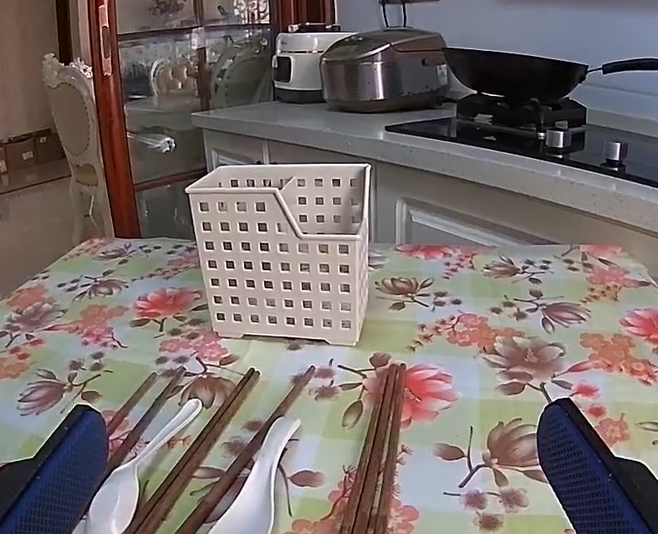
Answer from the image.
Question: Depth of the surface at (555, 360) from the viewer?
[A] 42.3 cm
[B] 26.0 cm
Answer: [A] 42.3 cm

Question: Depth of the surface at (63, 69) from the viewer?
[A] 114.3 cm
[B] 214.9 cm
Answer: [B] 214.9 cm

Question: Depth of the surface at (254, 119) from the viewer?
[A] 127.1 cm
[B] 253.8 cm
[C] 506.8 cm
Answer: [A] 127.1 cm

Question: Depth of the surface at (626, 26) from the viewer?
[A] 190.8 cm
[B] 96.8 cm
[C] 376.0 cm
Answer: [B] 96.8 cm

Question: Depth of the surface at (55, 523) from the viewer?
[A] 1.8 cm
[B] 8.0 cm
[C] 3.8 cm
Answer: [B] 8.0 cm

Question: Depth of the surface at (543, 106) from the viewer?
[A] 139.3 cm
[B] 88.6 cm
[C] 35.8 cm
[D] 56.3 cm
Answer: [B] 88.6 cm

